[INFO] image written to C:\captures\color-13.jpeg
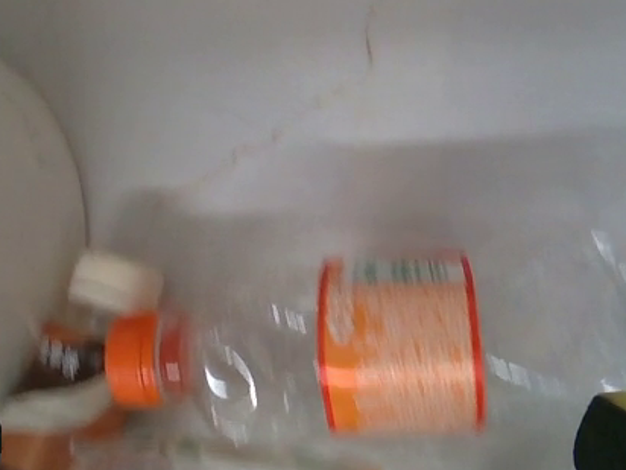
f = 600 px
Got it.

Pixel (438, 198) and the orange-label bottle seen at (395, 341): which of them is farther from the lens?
Pixel (438, 198).
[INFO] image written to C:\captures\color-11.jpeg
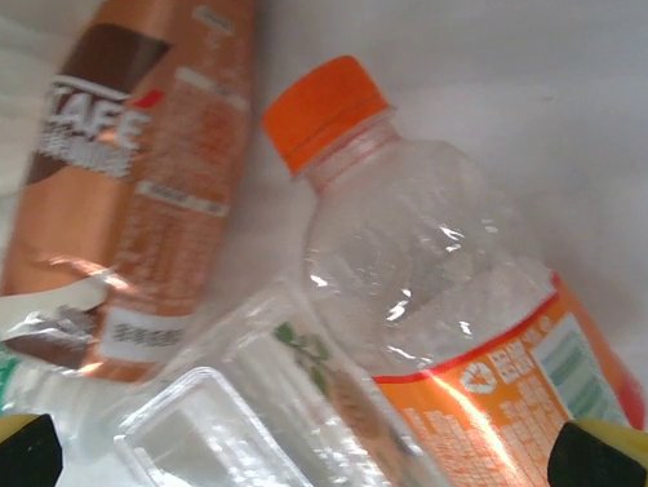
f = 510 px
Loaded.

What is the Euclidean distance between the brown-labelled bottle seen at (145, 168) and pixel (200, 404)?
0.102 metres.
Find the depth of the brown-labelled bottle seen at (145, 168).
0.122 metres.
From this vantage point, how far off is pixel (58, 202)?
0.125 metres.
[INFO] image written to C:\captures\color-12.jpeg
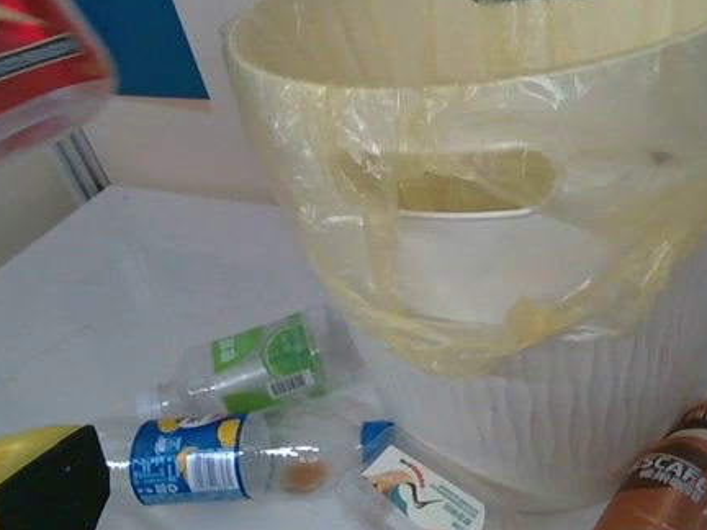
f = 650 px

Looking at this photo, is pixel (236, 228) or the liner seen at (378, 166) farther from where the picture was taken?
Pixel (236, 228).
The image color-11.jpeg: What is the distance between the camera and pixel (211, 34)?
0.128 metres.
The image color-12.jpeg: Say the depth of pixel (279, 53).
0.356 metres.
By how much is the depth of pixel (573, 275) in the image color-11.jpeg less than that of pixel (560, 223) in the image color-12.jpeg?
0.084 metres.
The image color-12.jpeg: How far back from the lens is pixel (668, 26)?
0.366 metres.
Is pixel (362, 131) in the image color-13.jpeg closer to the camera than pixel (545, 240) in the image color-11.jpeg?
No.
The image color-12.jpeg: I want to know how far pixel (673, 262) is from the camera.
0.229 metres.
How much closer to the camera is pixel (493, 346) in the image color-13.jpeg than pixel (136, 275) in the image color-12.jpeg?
0.505 metres.
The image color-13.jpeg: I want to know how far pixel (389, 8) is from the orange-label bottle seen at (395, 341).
0.137 metres.
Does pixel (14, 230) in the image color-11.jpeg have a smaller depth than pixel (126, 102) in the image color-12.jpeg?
Yes.
